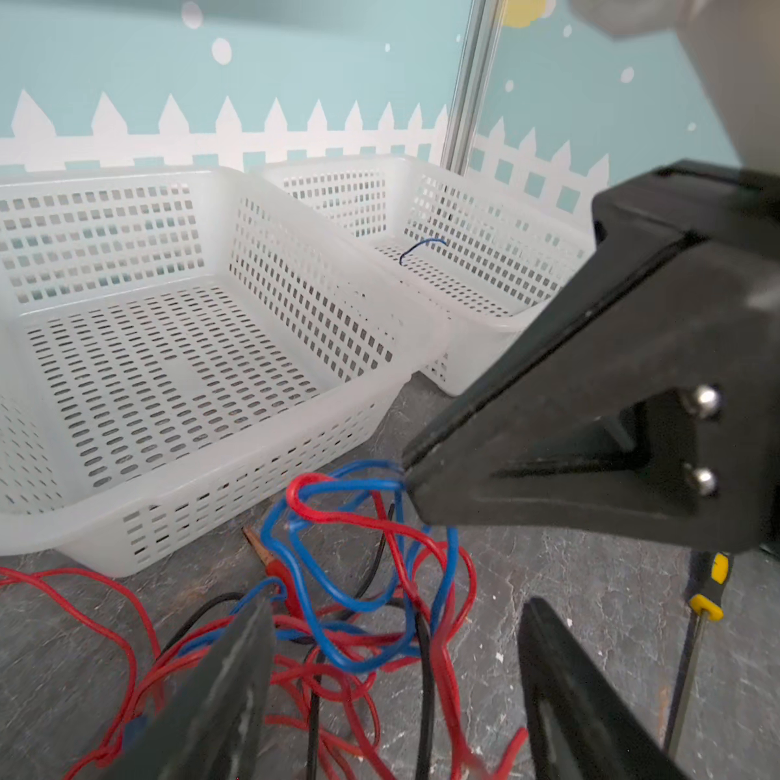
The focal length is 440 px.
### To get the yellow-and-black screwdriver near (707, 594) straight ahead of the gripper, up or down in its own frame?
down

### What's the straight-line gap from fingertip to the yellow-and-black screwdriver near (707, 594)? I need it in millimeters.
292

